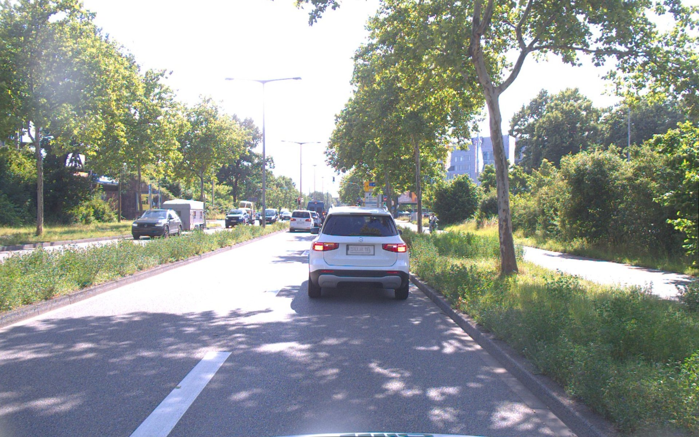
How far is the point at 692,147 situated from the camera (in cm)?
1658

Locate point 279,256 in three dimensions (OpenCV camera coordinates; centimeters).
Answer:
(-262, 138, 2021)

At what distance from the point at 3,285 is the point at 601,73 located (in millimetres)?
13813

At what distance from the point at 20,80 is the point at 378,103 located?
1522 cm

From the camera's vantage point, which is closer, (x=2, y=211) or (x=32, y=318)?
(x=32, y=318)

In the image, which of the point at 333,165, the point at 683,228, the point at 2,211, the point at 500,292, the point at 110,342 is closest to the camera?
the point at 110,342

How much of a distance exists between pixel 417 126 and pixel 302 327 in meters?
17.6

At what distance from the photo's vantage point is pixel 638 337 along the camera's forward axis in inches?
228

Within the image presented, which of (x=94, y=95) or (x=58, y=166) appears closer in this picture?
(x=94, y=95)

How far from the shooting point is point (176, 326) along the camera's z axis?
308 inches

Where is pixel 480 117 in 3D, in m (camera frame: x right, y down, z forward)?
(6.49, -4.80, 30.44)

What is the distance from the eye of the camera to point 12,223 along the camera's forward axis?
43.0 metres

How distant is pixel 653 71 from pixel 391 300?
895cm

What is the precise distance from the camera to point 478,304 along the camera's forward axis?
8690mm

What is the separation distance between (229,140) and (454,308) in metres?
52.2

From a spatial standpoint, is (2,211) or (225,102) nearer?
(2,211)

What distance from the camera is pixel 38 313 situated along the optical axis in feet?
27.4

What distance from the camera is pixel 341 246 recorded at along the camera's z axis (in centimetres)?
998

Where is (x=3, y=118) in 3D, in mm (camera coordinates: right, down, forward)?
(-13858, -3626, 23143)

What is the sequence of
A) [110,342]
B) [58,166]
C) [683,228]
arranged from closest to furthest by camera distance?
1. [110,342]
2. [683,228]
3. [58,166]

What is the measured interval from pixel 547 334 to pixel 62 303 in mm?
7272

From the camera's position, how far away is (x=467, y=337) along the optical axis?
7345 millimetres

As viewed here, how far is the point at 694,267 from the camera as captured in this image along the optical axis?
16041 mm
